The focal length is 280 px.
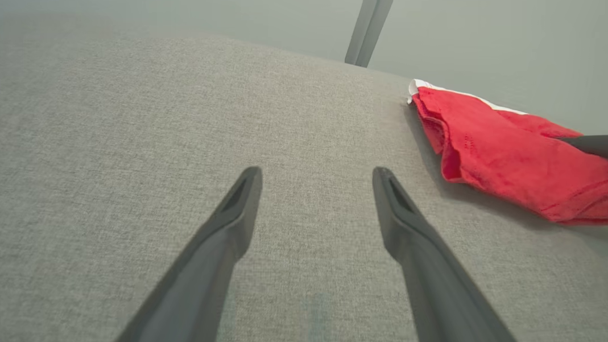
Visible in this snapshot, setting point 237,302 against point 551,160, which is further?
point 551,160

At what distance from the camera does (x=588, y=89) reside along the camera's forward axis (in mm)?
761

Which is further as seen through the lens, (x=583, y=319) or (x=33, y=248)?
(x=583, y=319)

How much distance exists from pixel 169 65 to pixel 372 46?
1.836 feet

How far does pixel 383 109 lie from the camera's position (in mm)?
308

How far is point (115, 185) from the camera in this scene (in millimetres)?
173

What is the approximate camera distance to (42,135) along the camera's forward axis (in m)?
0.187

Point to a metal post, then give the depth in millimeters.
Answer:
[373,16], 640 millimeters

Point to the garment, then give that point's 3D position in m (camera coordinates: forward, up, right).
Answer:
(513, 157), at (0.221, 0.011, 0.174)

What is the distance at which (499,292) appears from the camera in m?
0.180

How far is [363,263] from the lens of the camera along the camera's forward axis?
17.3 centimetres

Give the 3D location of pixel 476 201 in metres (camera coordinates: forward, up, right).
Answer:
(0.230, -0.025, 0.147)

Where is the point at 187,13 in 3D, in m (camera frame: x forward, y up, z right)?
(0.629, 0.369, -0.271)

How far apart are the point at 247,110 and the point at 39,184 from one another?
153 mm

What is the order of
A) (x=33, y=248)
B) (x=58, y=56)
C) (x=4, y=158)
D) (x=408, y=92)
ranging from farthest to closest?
1. (x=408, y=92)
2. (x=58, y=56)
3. (x=4, y=158)
4. (x=33, y=248)

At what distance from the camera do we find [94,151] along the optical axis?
0.614 feet

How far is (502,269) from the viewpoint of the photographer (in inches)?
7.52

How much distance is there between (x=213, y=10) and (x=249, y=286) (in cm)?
66.9

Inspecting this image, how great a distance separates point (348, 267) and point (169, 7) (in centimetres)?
71.3
